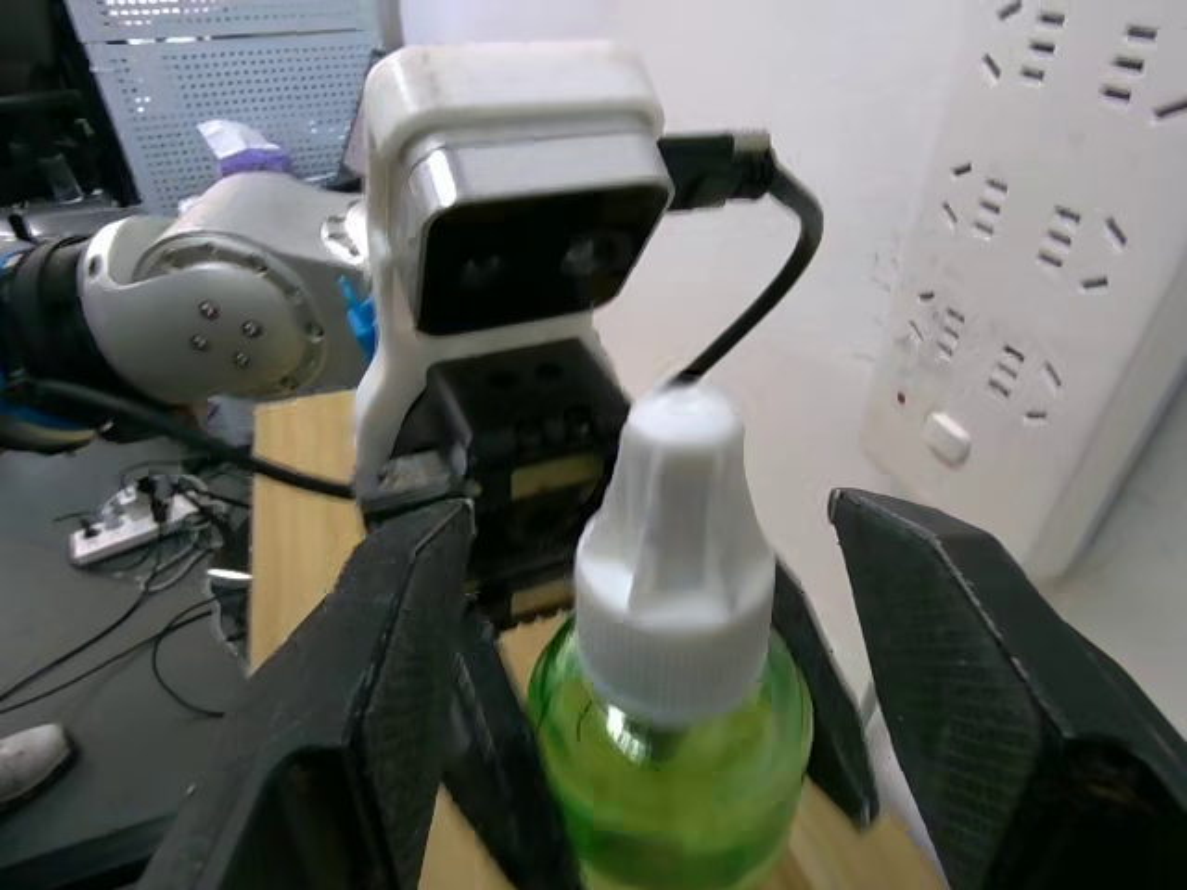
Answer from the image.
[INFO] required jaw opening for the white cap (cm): 2.4
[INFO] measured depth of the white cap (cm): 8.5
